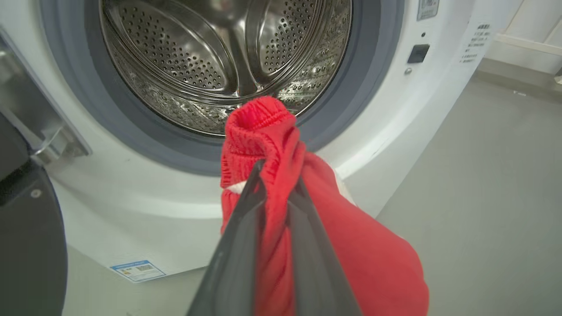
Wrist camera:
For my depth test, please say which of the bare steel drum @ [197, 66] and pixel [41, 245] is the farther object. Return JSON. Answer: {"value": "bare steel drum @ [197, 66]"}
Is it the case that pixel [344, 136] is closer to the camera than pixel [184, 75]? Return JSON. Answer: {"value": true}
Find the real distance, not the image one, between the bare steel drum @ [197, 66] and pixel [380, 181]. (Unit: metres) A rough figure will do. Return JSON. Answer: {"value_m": 0.55}
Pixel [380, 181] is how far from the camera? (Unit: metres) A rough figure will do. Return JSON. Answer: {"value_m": 0.43}
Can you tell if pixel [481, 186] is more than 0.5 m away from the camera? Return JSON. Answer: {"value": true}
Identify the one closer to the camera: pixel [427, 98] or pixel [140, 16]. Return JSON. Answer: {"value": "pixel [427, 98]"}
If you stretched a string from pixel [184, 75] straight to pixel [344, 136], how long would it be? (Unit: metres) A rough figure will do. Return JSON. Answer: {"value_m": 0.48}
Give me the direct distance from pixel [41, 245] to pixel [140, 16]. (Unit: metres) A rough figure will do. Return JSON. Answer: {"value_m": 0.51}
